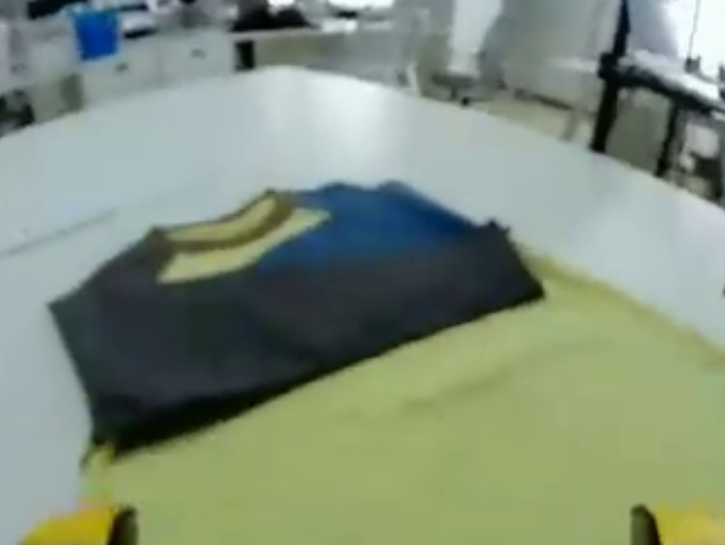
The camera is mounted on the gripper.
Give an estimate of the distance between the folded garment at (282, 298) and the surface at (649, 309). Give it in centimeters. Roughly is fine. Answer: 27 centimeters
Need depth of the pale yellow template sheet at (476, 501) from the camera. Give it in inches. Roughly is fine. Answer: 8 inches
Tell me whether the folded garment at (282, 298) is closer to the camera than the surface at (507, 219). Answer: Yes
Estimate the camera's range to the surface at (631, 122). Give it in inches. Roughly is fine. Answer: 69 inches
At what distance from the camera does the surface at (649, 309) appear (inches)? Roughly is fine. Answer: 12 inches
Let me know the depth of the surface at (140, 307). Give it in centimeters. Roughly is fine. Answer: 30 centimeters
